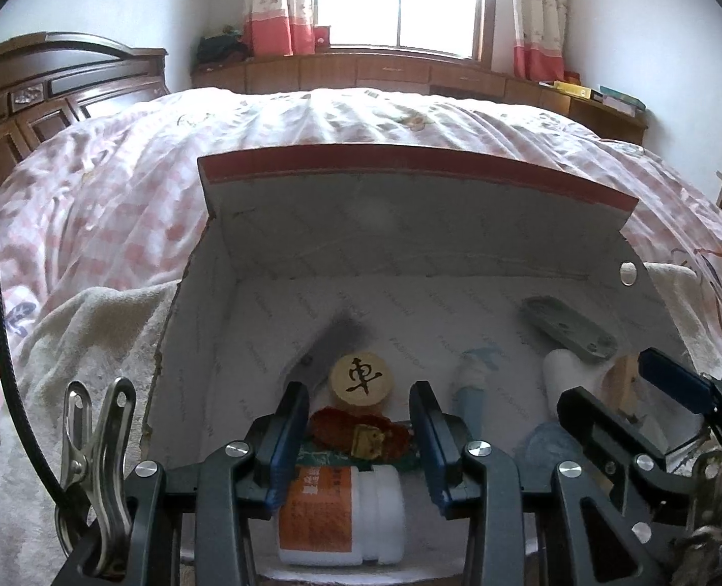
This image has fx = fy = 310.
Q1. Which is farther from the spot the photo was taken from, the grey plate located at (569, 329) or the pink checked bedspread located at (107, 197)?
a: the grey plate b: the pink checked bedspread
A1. b

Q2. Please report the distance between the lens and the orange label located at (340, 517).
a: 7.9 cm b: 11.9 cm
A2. a

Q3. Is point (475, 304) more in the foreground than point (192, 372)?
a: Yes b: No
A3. b

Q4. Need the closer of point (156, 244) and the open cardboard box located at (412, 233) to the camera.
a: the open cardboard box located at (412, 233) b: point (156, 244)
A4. a

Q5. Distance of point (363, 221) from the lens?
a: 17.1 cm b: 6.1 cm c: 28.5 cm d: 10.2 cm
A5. a

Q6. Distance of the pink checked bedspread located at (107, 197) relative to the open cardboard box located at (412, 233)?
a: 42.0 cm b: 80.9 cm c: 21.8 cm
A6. a

